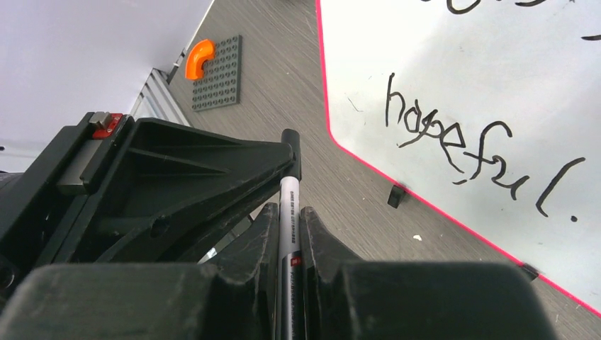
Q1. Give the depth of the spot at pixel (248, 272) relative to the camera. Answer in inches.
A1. Around 2.7 inches

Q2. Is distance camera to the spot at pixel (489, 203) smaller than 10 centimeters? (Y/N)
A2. N

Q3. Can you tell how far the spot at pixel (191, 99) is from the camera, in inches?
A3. Around 25.5 inches

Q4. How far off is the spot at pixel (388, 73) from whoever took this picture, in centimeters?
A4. Around 26.9 centimeters

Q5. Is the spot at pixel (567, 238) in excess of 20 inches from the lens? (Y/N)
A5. N

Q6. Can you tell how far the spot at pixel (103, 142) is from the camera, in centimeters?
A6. Around 13.6 centimeters

